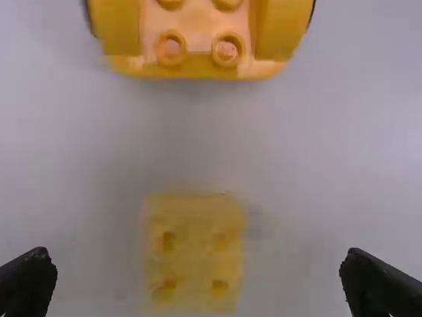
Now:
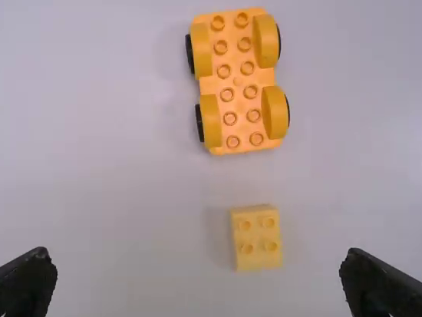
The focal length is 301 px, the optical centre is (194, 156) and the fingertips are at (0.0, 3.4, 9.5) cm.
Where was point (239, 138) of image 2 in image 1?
[185, 42]
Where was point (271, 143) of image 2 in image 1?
[260, 68]
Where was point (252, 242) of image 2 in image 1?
[183, 271]
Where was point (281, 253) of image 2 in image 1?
[237, 293]
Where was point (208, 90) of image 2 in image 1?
out of view
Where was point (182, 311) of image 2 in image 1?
out of view
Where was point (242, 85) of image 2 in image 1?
out of view
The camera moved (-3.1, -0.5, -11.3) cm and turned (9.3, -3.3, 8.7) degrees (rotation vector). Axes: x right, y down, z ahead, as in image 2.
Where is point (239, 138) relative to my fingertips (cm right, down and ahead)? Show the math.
Same point in image 1: (185, 42)
Lens distortion: small
Without the rotation = (185, 42) rotated by (-9.3, 3.3, -8.7) degrees = (190, 96)
Shift in x = 190 - 239 = -49 px
Pixels from centre = 190 - 194 = -4 px
Depth = (focal length * move right - pixels from centre * move ahead) / shift = (301 * (-3.1) - (-4) * (-11.3)) / (-49) = (-933.1 - 45.2) / (-49) = -978.3 / (-49) = 20.0 cm
Right of the camera = (x - centre x) * depth / focal length = (239 - 194) * 20.0 / 301 = 3.0 cm
Down from the camera = (y - centre y) * depth / focal length = (138 - 156) * 20.0 / 301 = -1.2 cm
From the fingertips = (right, down, depth) - fingertips = (3.0, -1.2, 20.0) - (0.0, 3.4, 9.5) = (3.0, -4.6, 10.5) cm
Between the fingers? no
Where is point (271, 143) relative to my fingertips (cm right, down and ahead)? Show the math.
Same point in image 1: (260, 68)
Lens distortion: small
Without the rotation = (260, 68) rotated by (-9.3, 3.3, -8.7) degrees = (265, 108)
Shift in y = 108 - 143 = -35 px
Pixels from centre = 108 - 156 = -48 px
Depth = (focal length * move down - pixels from centre * move ahead) / shift = (301 * (-0.5) - (-48) * (-11.3)) / (-35) = (-150.5 - 542.4) / (-35) = -692.9 / (-35) = 19.8 cm
Right of the camera = (x - centre x) * depth / focal length = (271 - 194) * 19.8 / 301 = 5.1 cm
Down from the camera = (y - centre y) * depth / focal length = (143 - 156) * 19.8 / 301 = -0.9 cm
From the fingertips = (right, down, depth) - fingertips = (5.1, -0.9, 19.8) - (0.0, 3.4, 9.5) = (5.1, -4.3, 10.3) cm
Between the fingers? no
